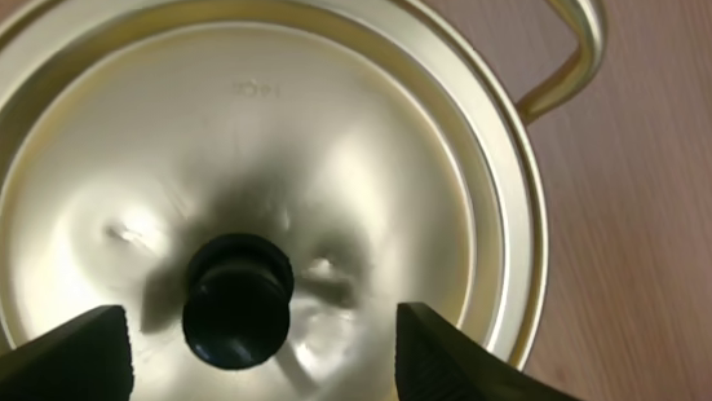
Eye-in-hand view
Q: What would you say the width of the black knob is?
A: 23 mm
Q: Range to the black knob?
A. 111 mm
B. 62 mm
A: A. 111 mm
